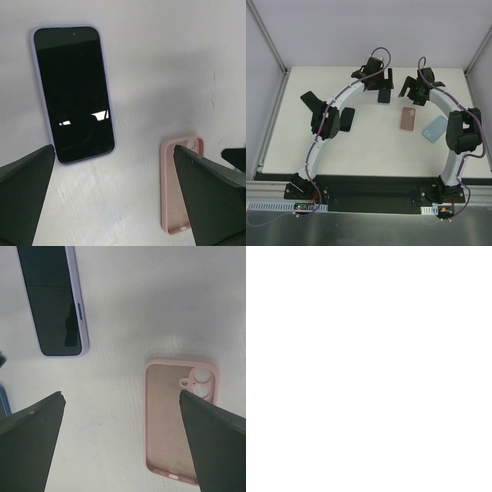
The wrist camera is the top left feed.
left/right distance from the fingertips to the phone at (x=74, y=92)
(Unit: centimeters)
4.5 to the left
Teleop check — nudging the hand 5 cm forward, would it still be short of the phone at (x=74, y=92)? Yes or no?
yes
